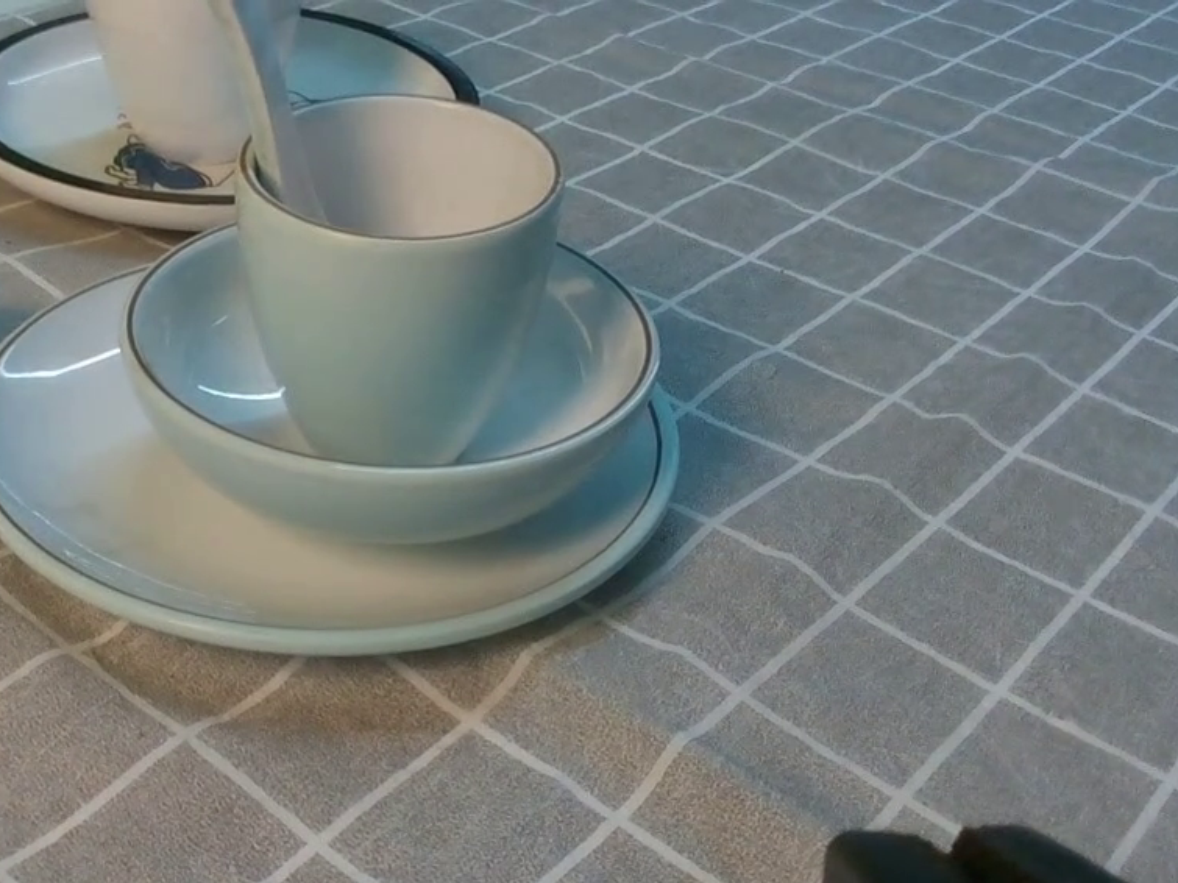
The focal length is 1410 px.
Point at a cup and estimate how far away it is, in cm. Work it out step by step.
Pixel: (400, 290)
Edge pixels: (247, 280), (545, 280)
Size in the image = 545 - 247 = 298 px
Actual size ≈ 6.7 cm
Depth = focal length · actual size / size in the image = 1410 · 6.7 / 298 = 31.7 cm
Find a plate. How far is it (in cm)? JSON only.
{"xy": [39, 122], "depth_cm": 52.0}
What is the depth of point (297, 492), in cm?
29.6
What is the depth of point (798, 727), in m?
0.31
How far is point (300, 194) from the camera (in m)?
0.33
